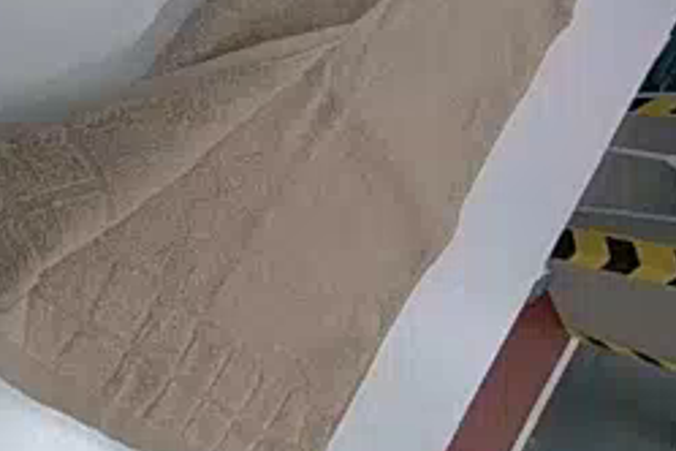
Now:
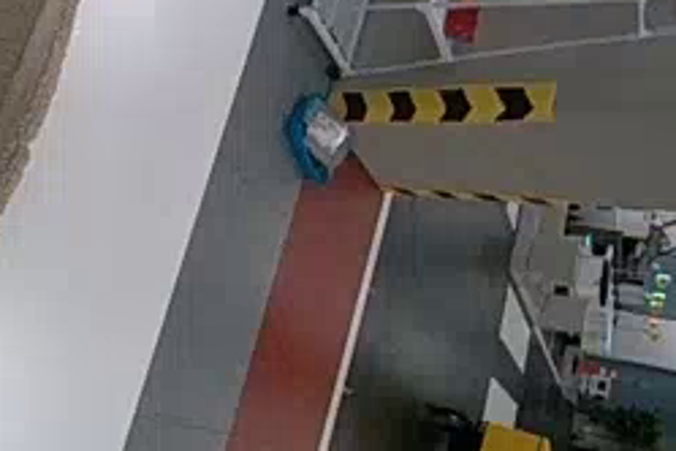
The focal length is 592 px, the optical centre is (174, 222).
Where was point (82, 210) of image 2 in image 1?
[364, 431]
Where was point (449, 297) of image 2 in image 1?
out of view
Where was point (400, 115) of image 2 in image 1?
[616, 266]
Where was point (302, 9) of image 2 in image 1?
hidden
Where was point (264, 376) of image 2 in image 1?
out of view
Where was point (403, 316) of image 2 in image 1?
out of view
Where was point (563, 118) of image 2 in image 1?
out of view
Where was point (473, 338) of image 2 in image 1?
out of view
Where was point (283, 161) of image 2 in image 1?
hidden
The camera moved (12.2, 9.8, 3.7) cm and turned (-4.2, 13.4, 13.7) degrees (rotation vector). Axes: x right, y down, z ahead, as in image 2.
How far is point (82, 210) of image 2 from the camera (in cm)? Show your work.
In image 1: (364, 431)
Lens distortion: small
Without the rotation = (364, 431) rotated by (4.2, -13.4, -13.7) degrees = (254, 343)
Parallax in x = 254 − 82 = 172 px
Pixels from centre = 254 − 174 = 80 px
Depth = (focal length × move right − pixels from centre × move ahead) / parallax = (592 × 12.2 − 80 × 3.7) / 172 = (7222.4 − 296) / 172 = 6926.4 / 172 = 40.3 cm
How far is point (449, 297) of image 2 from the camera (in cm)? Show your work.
In image 1: out of view, so can't triangulate
Depth ≈ 419.4 cm
